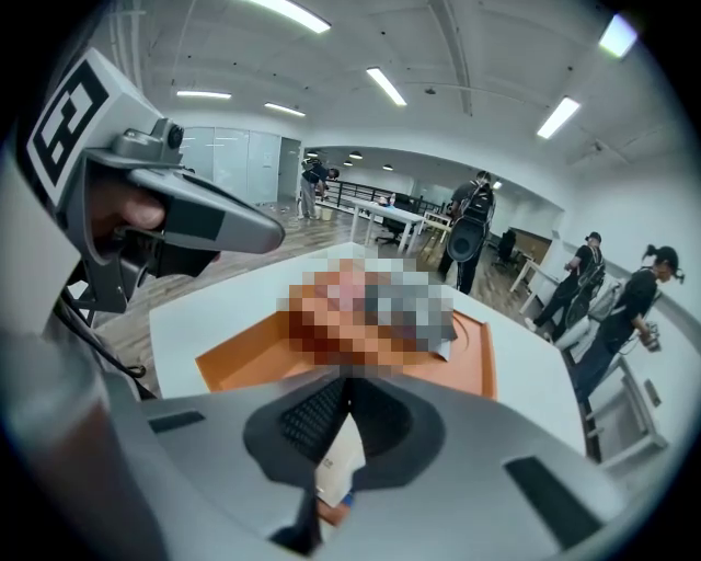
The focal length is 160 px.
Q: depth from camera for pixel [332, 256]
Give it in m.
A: 0.467 m
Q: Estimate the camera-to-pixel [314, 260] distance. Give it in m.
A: 0.431 m
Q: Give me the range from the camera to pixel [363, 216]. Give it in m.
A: 4.770 m
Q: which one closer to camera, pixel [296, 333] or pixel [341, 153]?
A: pixel [296, 333]
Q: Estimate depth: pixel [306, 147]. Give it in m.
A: 4.893 m
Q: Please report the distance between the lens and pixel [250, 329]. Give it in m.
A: 0.150 m
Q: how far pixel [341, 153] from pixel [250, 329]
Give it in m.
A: 6.864 m
